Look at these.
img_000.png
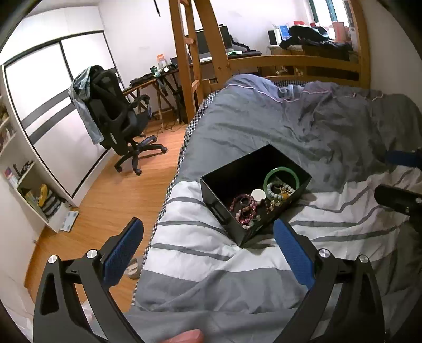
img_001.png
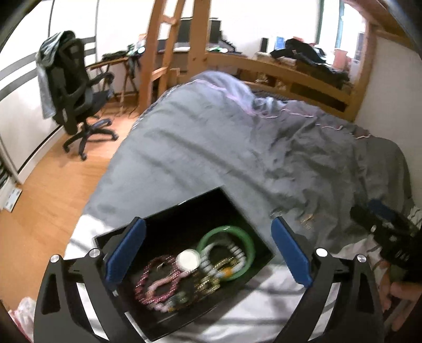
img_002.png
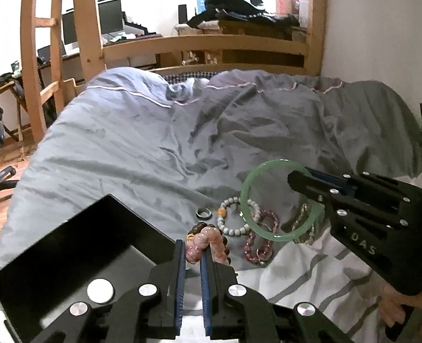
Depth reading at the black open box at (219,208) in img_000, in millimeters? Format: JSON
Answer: {"value_mm": 244}
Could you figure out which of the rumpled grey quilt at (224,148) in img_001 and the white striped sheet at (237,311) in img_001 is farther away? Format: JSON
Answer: {"value": "rumpled grey quilt"}
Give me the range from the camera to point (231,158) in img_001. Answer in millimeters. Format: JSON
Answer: {"value_mm": 341}
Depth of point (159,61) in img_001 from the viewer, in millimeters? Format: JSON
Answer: {"value_mm": 1505}
